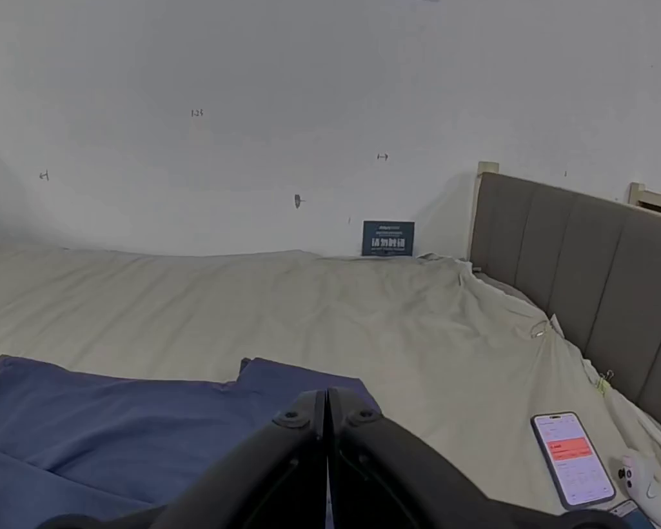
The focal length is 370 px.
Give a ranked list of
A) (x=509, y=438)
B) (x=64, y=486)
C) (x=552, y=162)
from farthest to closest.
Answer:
(x=552, y=162) > (x=509, y=438) > (x=64, y=486)

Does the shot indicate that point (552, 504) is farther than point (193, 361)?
No

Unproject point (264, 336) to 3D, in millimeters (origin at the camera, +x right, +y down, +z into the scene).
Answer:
(-126, 138, 685)

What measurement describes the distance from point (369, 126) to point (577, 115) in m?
0.838

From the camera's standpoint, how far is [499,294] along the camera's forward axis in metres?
0.815

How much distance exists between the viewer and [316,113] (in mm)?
1082

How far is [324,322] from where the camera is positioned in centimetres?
74.5

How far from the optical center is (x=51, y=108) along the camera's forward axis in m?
0.992

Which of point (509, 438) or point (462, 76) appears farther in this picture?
point (462, 76)

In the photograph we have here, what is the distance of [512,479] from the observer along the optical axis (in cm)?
36.5

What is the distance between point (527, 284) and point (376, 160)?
2.015ft

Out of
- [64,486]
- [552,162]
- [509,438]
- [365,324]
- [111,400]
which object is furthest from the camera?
[552,162]

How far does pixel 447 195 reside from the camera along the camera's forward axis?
119.4cm

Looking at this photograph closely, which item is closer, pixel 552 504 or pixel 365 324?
pixel 552 504

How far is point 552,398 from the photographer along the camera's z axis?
480 mm

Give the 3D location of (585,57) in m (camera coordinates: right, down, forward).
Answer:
(0.997, -0.784, 1.040)

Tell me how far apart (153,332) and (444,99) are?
107.9cm

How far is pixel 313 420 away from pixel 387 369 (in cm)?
52.9

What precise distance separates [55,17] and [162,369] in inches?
52.30

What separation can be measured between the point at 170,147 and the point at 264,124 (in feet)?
1.057

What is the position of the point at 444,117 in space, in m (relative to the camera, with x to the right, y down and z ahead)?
(0.379, -0.483, 1.107)

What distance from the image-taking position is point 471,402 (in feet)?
1.644

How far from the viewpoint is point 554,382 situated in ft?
1.673
